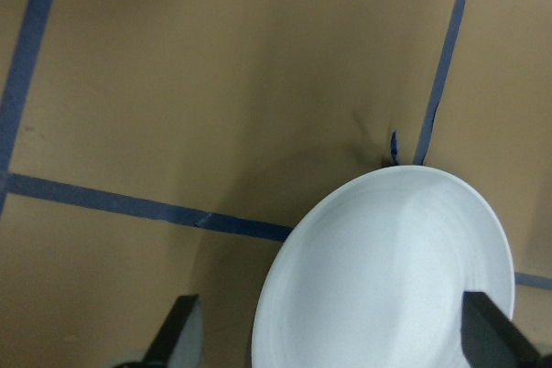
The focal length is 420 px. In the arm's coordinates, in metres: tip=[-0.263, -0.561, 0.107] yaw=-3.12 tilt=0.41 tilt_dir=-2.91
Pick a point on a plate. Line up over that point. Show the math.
Plate: pixel (367, 281)
Going straight down, the gripper lands at: (249, 241)
Offset right in the picture ≈ 0.081 m
Offset up in the picture ≈ -0.035 m
Picture right, in the arm's axes = (cos(yaw), sin(yaw)) = (cos(-3.12), sin(-3.12)) = (-1.000, -0.022)
Picture up, in the arm's axes = (-sin(yaw), cos(yaw)) = (0.022, -1.000)
Move = offset right × picture right + offset up × picture up = 0.081 × (-1.000, -0.022) + (-0.035) × (0.022, -1.000) = (-0.082, 0.033) m
Target = tip + move = (-0.263, -0.561) + (-0.082, 0.033) = (-0.345, -0.528) m
Length of the move = √((-0.082)² + 0.033²) = 0.088 m
Lined up before moving (within 0.02 m)? 0.088 ≥ 0.02, so no
